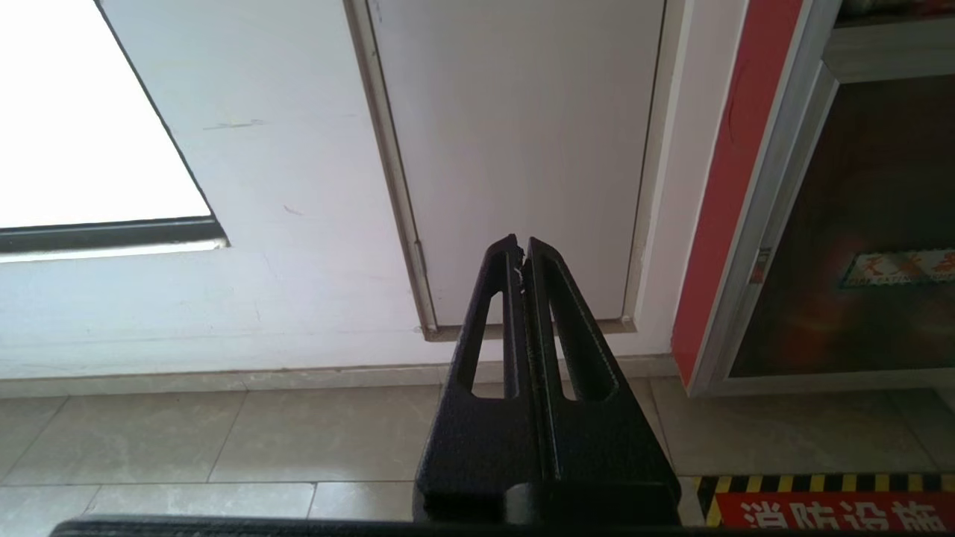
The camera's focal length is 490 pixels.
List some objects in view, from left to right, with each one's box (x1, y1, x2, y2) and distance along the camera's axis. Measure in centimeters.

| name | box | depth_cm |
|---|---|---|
| window | [0, 0, 226, 261] | 110.6 |
| white access door | [369, 0, 663, 325] | 94.6 |
| red floor sign | [715, 492, 955, 531] | 106.6 |

